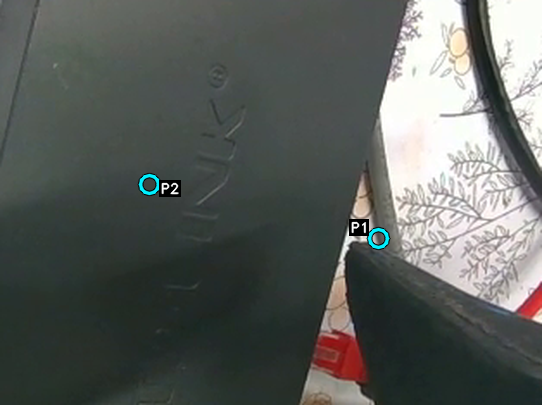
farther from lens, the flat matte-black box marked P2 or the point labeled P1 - The point labeled P1.
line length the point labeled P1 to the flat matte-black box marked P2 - 5 inches.
